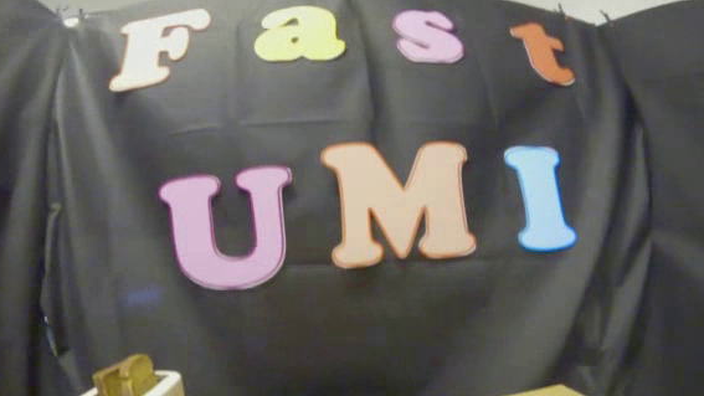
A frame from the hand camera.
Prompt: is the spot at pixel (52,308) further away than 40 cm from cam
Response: yep

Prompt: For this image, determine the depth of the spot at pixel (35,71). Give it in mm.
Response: Estimated at 788 mm.

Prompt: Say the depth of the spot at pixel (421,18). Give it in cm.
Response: Roughly 109.5 cm.

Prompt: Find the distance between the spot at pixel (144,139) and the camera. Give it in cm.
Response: The depth is 87.0 cm.

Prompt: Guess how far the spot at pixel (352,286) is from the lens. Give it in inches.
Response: Close to 32.6 in.

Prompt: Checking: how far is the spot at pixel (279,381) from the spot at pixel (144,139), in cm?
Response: Looks like 70.9 cm.

